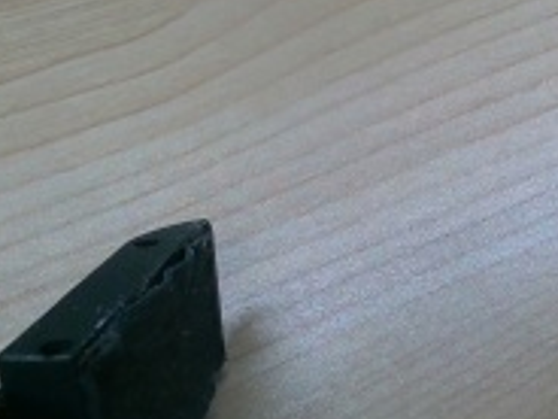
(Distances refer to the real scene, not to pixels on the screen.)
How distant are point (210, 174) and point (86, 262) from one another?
0.025 meters

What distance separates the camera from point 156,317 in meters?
0.075

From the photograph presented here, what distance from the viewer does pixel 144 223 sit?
0.389ft

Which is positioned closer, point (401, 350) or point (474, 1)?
point (401, 350)

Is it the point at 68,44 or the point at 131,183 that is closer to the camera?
the point at 131,183

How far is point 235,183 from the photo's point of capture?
0.120m

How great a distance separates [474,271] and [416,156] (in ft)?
0.081

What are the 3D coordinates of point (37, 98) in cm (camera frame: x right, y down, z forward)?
(-4.5, -2.1, 13.7)

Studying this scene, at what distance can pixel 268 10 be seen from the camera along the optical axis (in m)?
0.140

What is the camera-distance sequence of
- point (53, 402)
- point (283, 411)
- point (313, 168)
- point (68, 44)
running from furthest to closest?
point (68, 44) → point (313, 168) → point (283, 411) → point (53, 402)

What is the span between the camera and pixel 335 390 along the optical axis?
0.098m

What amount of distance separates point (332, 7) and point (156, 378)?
0.091 meters

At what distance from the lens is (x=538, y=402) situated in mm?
92

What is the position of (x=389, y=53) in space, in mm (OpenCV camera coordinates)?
(22, -31, 130)

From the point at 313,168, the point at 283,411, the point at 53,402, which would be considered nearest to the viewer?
the point at 53,402

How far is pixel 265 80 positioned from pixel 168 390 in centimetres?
7.1

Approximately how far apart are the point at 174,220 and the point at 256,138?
0.069 feet

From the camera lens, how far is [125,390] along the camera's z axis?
6.9 centimetres

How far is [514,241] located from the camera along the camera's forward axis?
0.105 meters

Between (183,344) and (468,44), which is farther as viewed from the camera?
(468,44)

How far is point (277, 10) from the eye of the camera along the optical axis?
0.459 feet

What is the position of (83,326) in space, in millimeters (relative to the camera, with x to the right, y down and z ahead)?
(-19, 11, 68)
